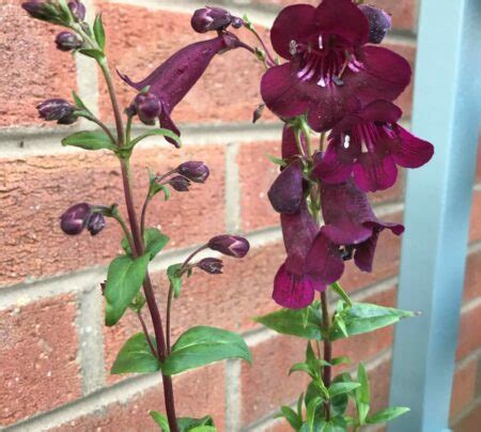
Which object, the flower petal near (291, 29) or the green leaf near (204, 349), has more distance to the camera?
the green leaf
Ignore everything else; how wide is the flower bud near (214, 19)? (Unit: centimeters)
around 0.9 centimeters
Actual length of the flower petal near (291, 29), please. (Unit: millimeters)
around 21 millimeters
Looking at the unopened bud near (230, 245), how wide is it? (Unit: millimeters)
around 8 millimeters
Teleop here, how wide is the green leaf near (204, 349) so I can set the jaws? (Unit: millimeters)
around 16 millimeters
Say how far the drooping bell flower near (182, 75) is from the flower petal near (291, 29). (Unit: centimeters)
around 5.8 centimeters
